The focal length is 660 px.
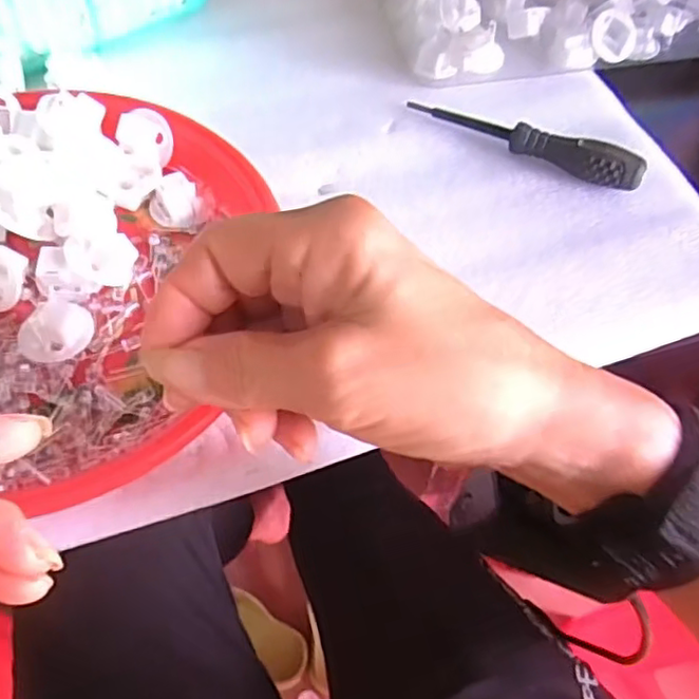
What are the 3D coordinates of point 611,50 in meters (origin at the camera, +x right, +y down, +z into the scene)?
(0.180, -0.205, 0.455)

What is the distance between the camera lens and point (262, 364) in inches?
7.37

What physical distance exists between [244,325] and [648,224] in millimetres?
271

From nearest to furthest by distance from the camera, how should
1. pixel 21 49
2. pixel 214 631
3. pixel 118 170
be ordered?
pixel 118 170
pixel 21 49
pixel 214 631

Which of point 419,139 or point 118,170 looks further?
point 419,139

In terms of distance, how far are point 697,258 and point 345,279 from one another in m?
0.273

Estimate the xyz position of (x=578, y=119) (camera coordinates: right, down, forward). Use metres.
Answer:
(0.149, -0.149, 0.431)

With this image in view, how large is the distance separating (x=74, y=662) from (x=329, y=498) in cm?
20.9

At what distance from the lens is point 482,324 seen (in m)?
0.183

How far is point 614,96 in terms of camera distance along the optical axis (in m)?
0.444

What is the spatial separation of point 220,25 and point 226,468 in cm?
31.1

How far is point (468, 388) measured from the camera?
6.89 inches

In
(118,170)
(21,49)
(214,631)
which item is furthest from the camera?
(214,631)

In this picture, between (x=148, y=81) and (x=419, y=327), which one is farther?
(x=148, y=81)

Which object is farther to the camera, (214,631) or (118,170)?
(214,631)

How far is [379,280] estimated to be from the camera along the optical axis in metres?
0.180

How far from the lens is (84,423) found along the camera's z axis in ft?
0.959

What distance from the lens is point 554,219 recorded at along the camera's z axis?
1.250ft

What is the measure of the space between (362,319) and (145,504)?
0.529 feet

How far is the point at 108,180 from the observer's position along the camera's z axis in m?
0.359

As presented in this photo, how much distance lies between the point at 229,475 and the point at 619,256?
0.792 ft

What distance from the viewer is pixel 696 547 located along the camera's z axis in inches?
7.02

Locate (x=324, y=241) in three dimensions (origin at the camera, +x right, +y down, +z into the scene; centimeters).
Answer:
(-0.7, -3.0, 18.3)
